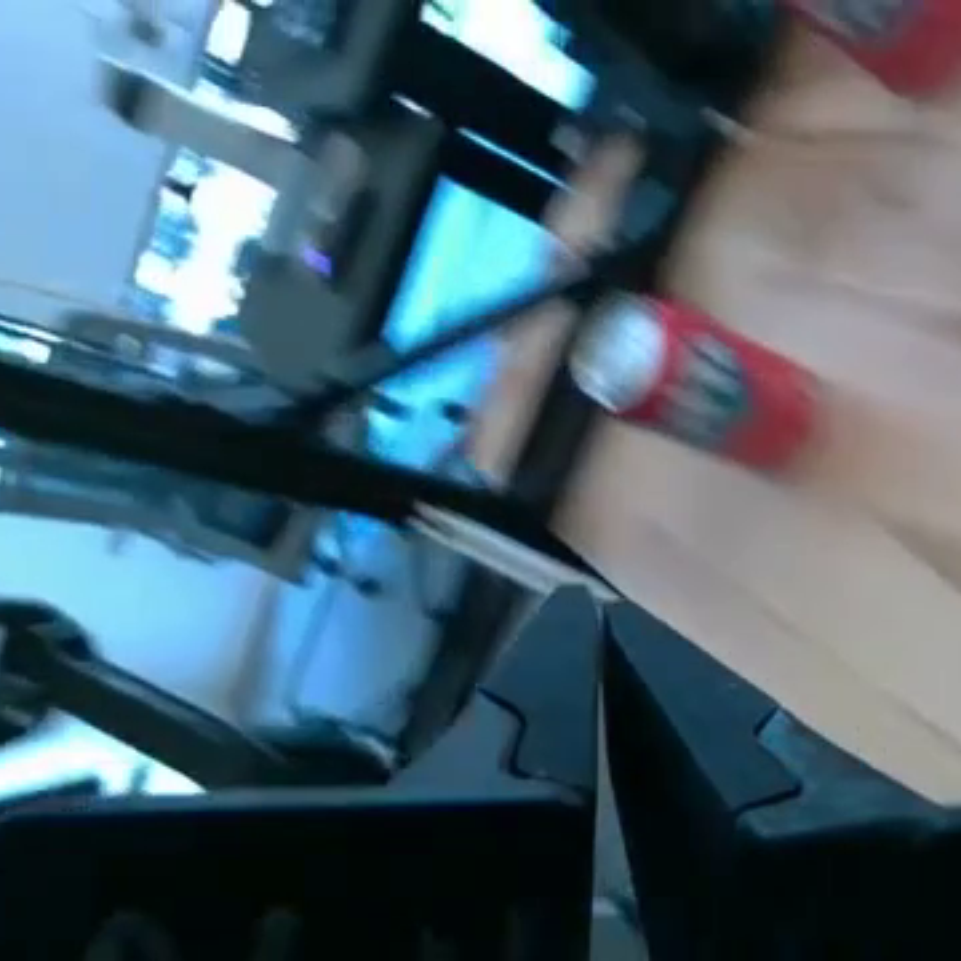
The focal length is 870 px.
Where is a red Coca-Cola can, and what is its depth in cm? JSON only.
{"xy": [668, 369], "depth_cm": 41.4}
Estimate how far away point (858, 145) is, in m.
0.495
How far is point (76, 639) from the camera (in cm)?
73.6
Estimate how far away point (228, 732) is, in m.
0.674
